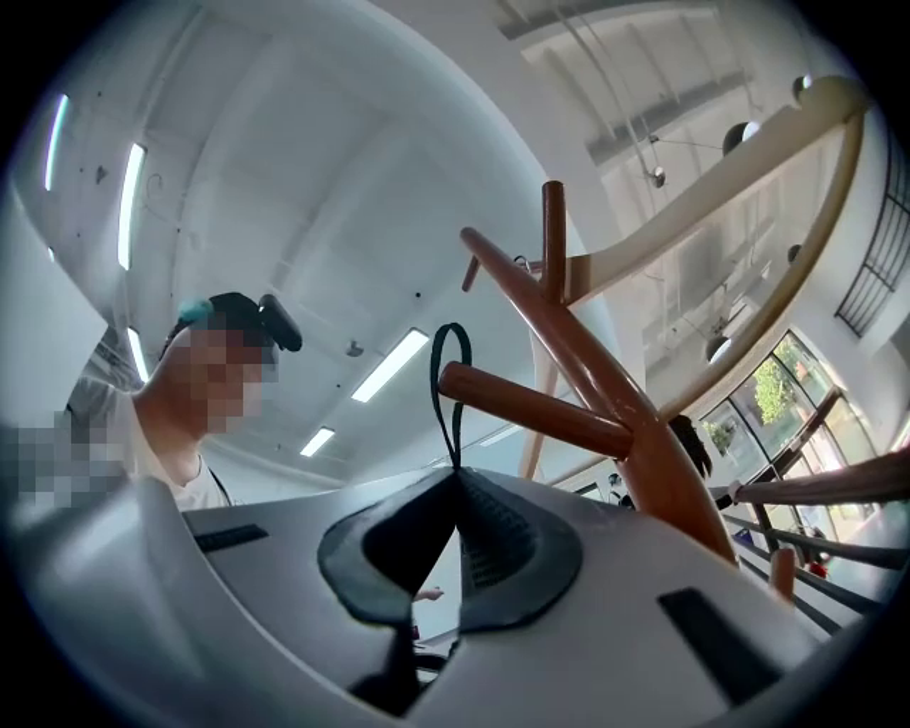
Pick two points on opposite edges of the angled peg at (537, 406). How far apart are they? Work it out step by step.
Physical size ~ 1.6 cm
Edge pixels: (530, 428), (543, 393)
Size in the image = sqrt((543 - 530)**2 + (428 - 393)**2) = 37 px
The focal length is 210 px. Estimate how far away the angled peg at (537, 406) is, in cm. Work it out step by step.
Depth = focal length * physical size / size in the image = 210 * 1.6 / 37 = 9.1 cm
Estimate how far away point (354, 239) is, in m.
2.05
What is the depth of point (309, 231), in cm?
187.7
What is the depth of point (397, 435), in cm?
393.0
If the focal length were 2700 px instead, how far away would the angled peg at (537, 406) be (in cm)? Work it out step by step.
Depth = focal length * physical size / size in the image = 2700 * 1.6 / 37 = 116.8 cm
